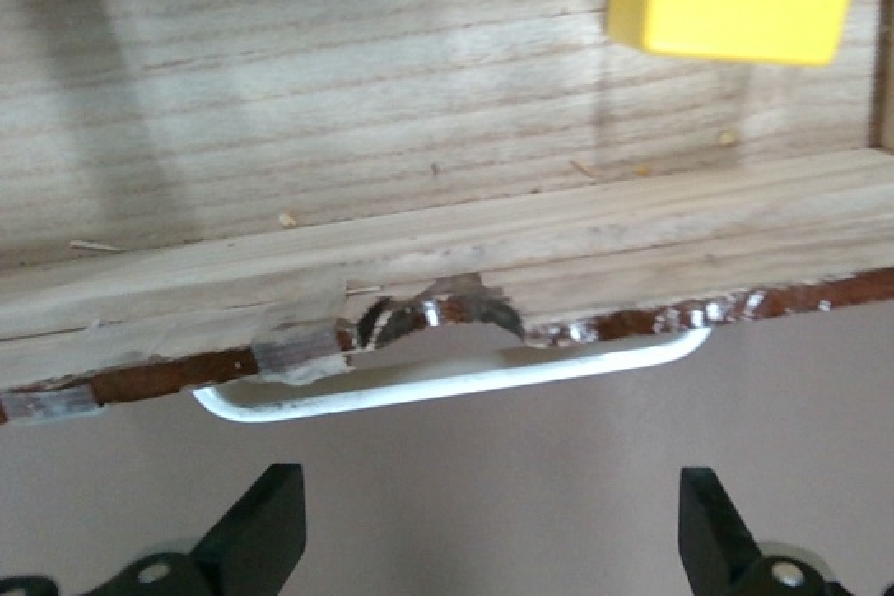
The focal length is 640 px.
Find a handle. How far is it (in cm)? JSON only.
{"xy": [247, 402], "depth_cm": 22.2}
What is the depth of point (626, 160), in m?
0.211
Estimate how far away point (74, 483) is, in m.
0.362
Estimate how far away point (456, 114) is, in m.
0.201
